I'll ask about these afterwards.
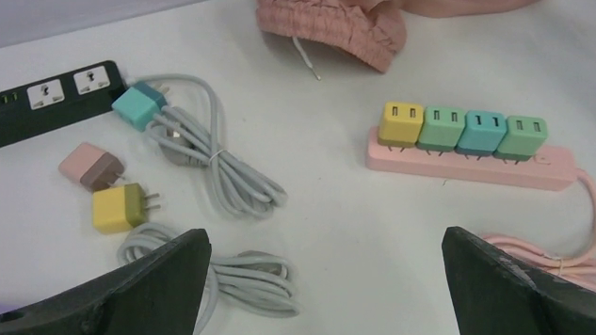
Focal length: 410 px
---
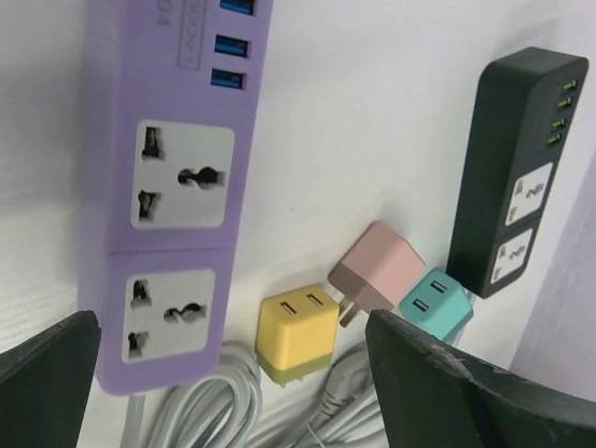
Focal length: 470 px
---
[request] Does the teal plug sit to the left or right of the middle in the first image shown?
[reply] Left
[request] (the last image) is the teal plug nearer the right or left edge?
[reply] Right
